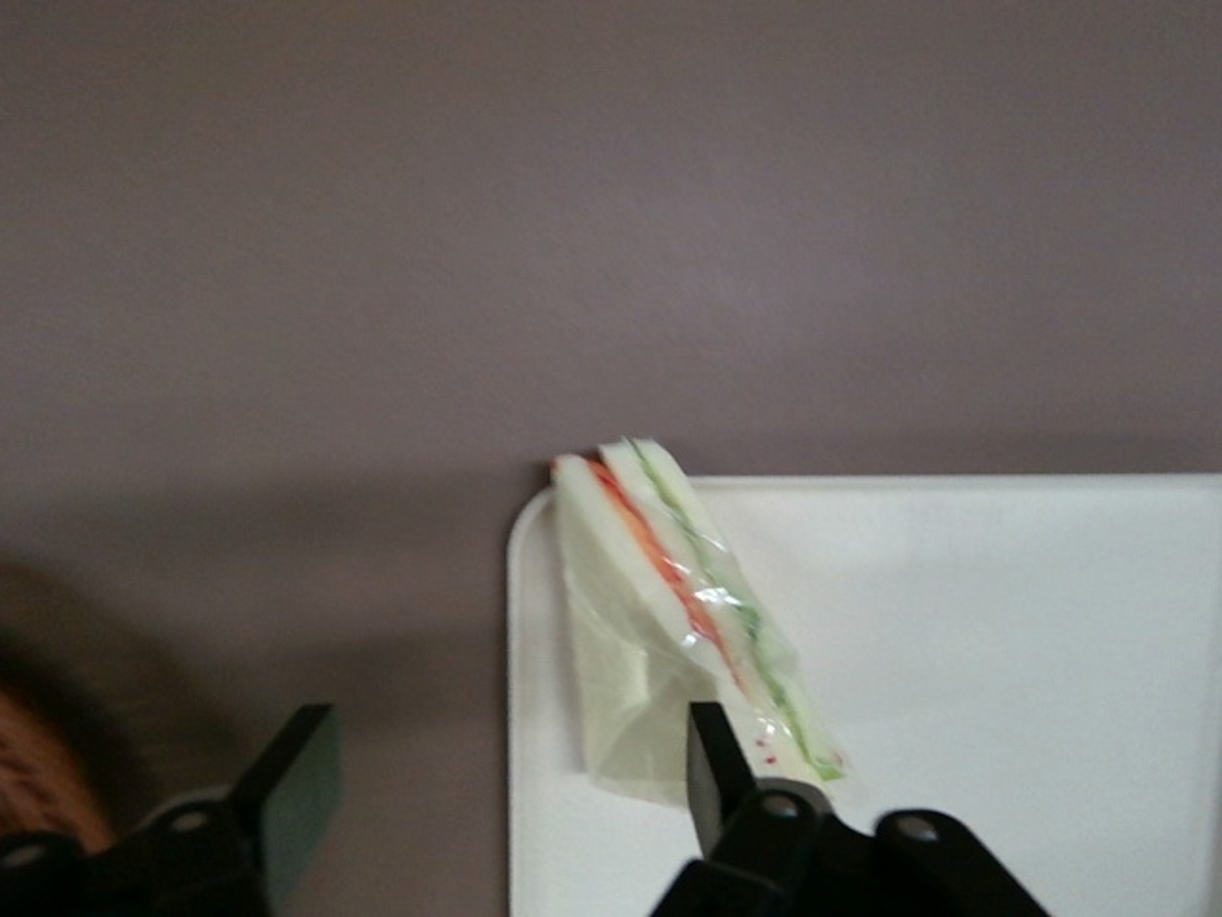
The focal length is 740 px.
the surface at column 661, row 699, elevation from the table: 3.0 cm
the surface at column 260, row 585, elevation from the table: 0.0 cm
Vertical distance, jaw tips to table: 15.8 cm
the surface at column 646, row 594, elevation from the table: 3.1 cm
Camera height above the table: 31.4 cm
